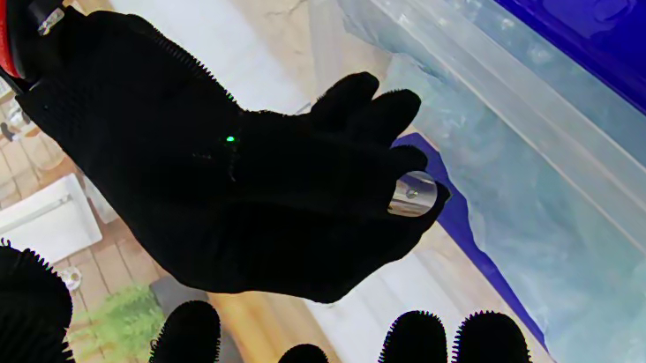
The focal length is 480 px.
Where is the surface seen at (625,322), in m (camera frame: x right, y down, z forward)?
(0.091, 0.044, 0.159)

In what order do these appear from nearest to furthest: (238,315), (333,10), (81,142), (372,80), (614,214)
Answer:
(614,214)
(81,142)
(333,10)
(372,80)
(238,315)

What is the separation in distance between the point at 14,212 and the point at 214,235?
500 millimetres

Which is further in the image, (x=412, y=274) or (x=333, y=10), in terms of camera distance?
(x=412, y=274)

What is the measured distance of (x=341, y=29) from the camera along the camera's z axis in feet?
0.680

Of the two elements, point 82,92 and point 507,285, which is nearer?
point 82,92

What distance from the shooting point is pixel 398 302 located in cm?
45.7

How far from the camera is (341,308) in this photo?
0.462 metres

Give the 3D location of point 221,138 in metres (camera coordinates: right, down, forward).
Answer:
(-0.030, -0.012, 0.139)

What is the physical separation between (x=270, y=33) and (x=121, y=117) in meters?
0.435

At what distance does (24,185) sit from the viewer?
55.2 cm

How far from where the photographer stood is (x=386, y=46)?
18.4 cm

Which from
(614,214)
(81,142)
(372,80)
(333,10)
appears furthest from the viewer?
(372,80)

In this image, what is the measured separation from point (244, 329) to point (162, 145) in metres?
0.351

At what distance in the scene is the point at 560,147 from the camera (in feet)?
0.428

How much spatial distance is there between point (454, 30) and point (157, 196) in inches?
4.05

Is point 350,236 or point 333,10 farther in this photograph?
point 333,10

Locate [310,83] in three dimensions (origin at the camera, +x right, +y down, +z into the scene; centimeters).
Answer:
(-1.6, -9.9, 52.0)

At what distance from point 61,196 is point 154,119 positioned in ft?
1.583

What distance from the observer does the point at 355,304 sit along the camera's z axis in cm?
46.2

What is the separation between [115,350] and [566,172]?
1.418 ft

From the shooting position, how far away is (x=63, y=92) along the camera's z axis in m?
0.143

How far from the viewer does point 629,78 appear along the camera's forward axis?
0.443ft
